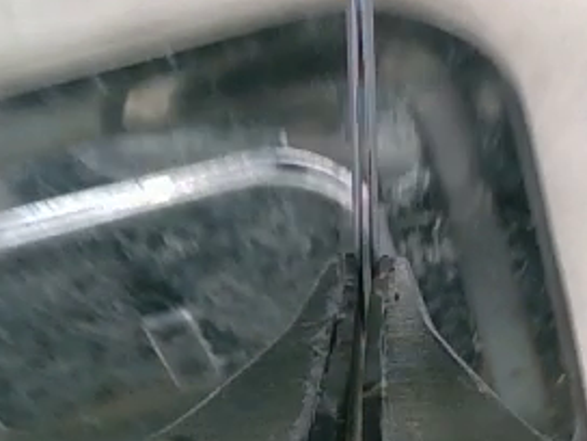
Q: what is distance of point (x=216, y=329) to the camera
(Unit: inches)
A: 8.5 in
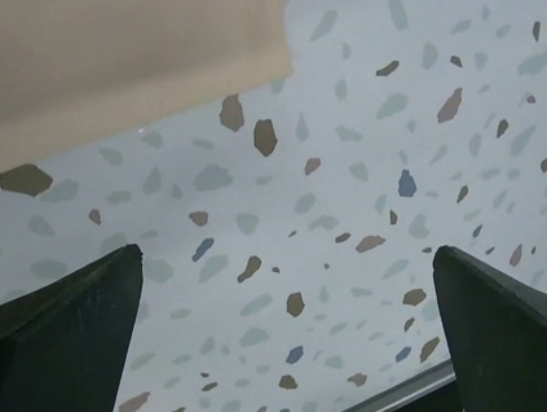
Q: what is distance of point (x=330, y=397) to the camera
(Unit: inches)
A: 15.2 in
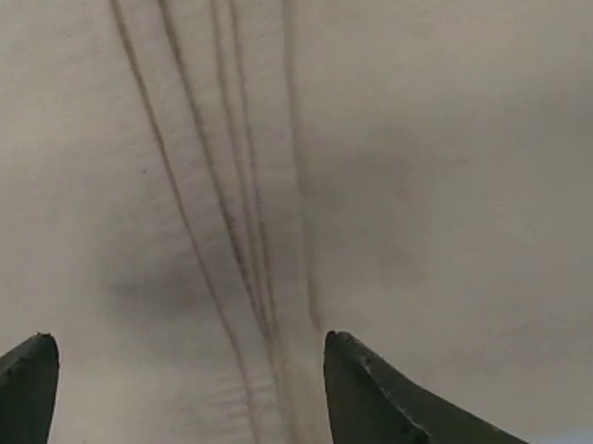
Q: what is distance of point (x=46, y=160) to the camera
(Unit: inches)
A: 6.8 in
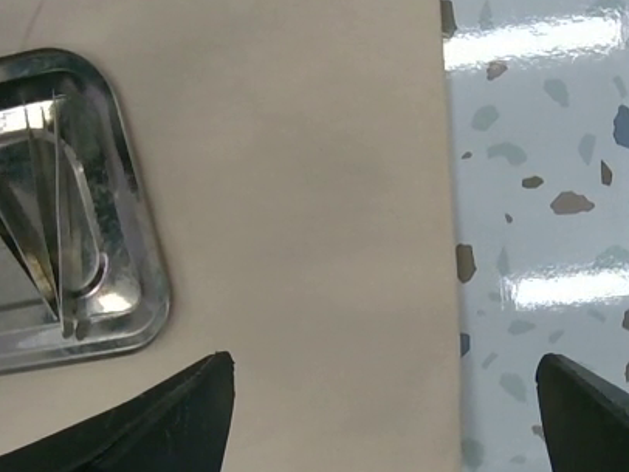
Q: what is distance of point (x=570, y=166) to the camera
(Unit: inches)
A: 11.6 in
